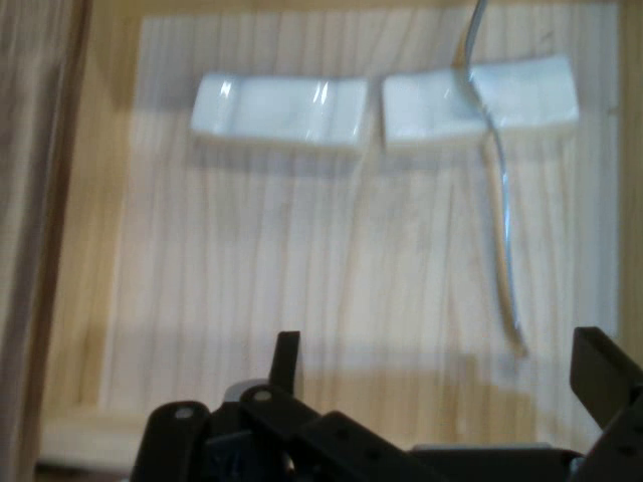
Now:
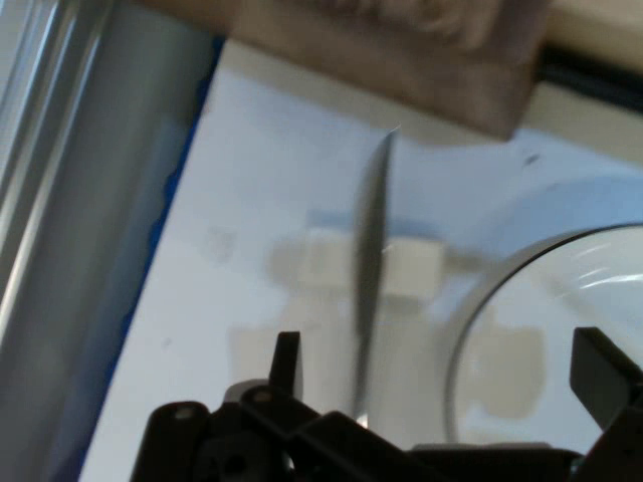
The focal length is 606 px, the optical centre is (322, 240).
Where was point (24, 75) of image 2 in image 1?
out of view
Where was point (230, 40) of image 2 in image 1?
out of view
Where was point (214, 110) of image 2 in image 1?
out of view
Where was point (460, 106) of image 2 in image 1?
out of view
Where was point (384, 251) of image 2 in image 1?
out of view
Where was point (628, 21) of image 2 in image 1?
[95, 463]
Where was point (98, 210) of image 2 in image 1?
out of view
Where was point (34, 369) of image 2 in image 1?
out of view
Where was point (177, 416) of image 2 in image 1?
on the gripper
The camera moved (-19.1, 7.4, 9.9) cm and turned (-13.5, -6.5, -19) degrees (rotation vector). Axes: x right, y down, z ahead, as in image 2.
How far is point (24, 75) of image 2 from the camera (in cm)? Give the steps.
Match in image 1: out of view, so can't triangulate
Depth by eye: about 40.6 cm
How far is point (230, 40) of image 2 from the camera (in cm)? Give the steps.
Match in image 1: out of view, so can't triangulate
Depth by eye: about 36.2 cm
